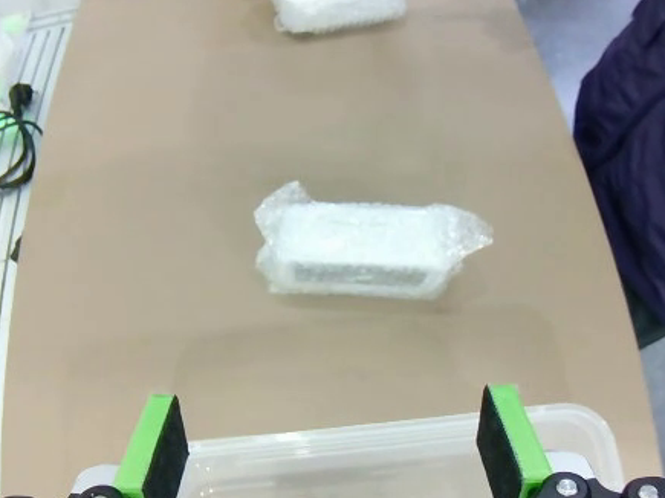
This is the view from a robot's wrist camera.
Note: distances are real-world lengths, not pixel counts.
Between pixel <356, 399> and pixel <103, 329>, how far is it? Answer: 24.0 centimetres
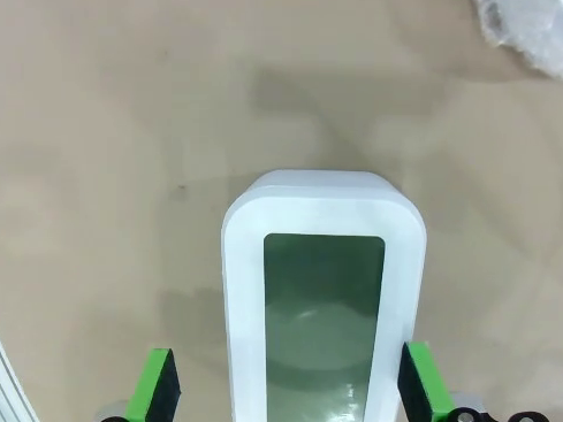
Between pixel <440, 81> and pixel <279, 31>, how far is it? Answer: 7.0 centimetres
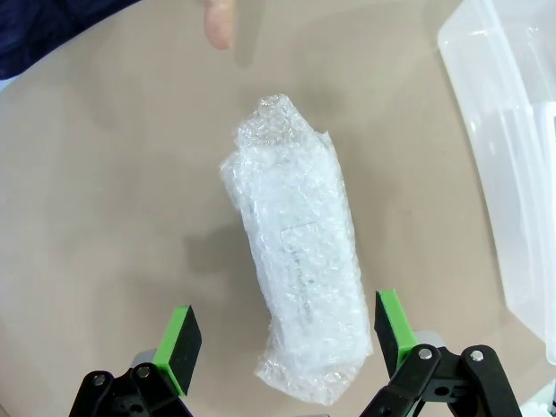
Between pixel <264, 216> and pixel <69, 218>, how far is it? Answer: 18.4 centimetres
